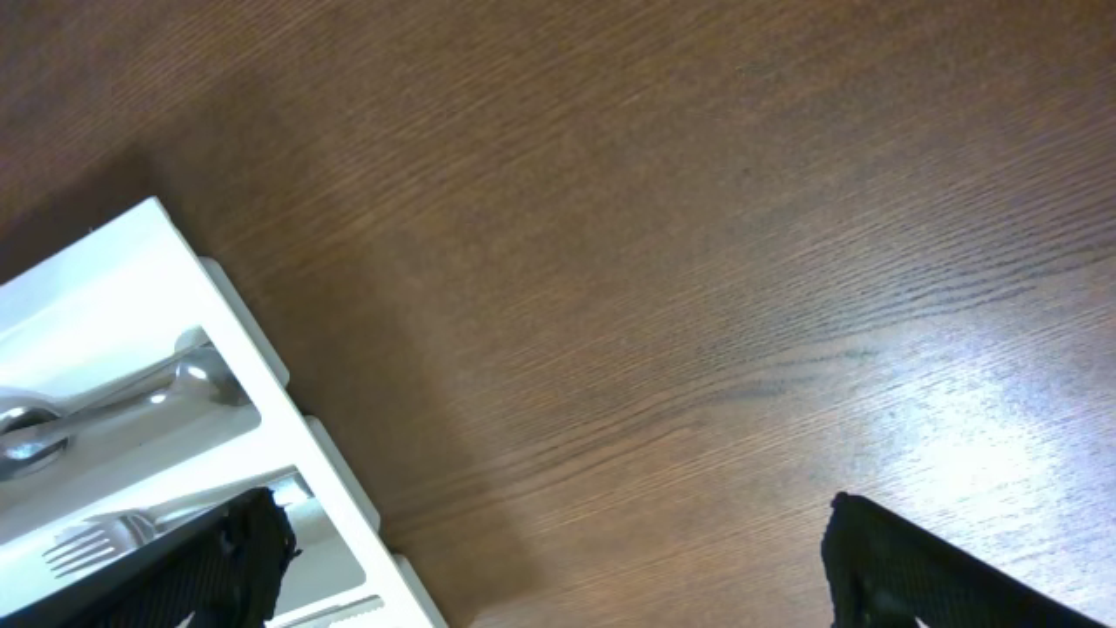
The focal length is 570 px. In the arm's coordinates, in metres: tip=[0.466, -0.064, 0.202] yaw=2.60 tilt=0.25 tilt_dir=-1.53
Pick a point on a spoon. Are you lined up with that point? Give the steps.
Spoon: pixel (203, 381)
Where the gripper would land: (610, 291)
Offset right in the picture ~ -0.248 m
Offset up in the picture ~ -0.063 m
Picture right, in the arm's axes = (cos(yaw), sin(yaw)) = (cos(2.60), sin(2.60)) = (-0.857, 0.516)
Picture up, in the arm's axes = (-sin(yaw), cos(yaw)) = (-0.516, -0.857)
Move = offset right * picture right + offset up * picture up = -0.248 * (-0.857, 0.516) + (-0.063) * (-0.516, -0.857) = (0.245, -0.074) m
Target = tip + move = (0.466, -0.064) + (0.245, -0.074) = (0.711, -0.138) m
Length of the move = sqrt(0.245**2 + (-0.074)**2) = 0.256 m
Lined up (within 0.02 m)? 0.256 >= 0.02, so no
